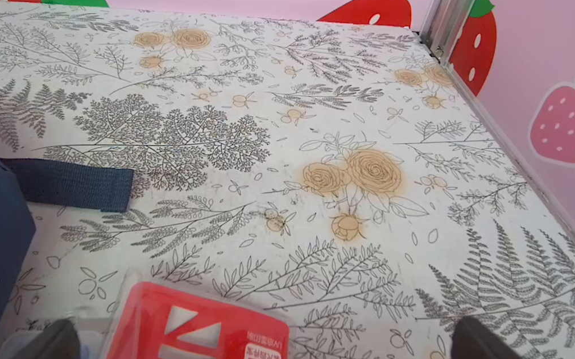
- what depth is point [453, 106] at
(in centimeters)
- 35.8 cm
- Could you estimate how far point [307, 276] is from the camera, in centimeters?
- 22.3 cm
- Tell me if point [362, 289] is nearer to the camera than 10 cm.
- nope
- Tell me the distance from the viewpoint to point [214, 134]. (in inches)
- 11.2 in
